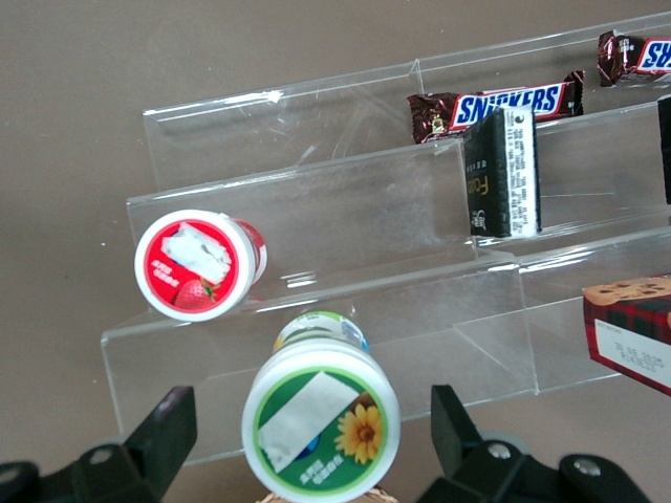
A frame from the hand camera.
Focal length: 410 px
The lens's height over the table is 36.4 centimeters.
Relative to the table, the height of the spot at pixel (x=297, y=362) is 22.9 centimeters.
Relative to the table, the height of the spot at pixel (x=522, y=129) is 14.0 centimeters.
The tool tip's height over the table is 21.1 centimeters.
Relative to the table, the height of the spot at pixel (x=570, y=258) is 13.9 centimeters.
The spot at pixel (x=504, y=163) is 13.9 centimeters above the table.
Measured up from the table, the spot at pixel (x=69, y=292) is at 0.0 centimeters.
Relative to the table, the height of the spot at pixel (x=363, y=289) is 14.3 centimeters.
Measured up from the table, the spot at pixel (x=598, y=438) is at 0.0 centimeters.
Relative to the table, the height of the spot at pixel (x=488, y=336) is 14.3 centimeters.
